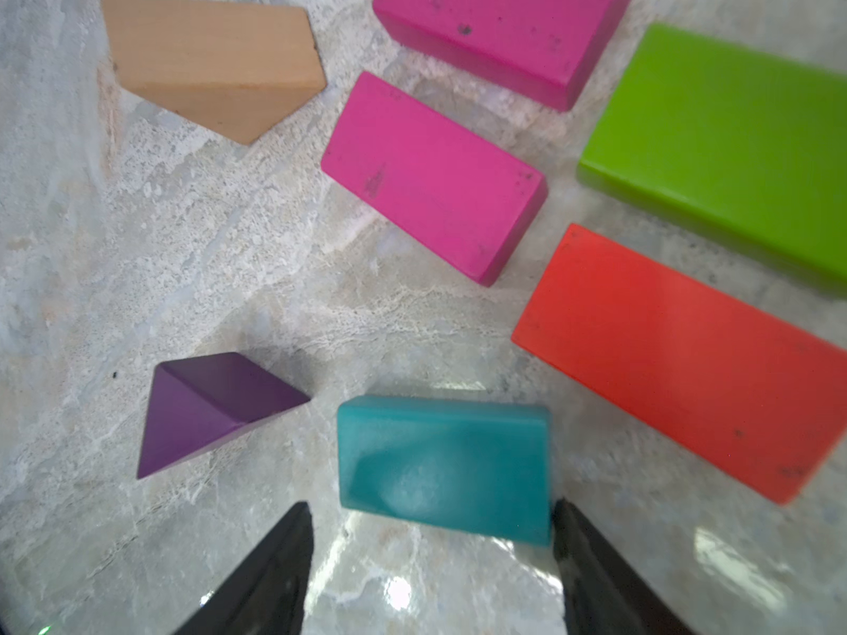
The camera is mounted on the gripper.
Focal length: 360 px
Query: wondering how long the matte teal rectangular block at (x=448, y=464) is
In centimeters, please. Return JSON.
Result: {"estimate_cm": 5.9}
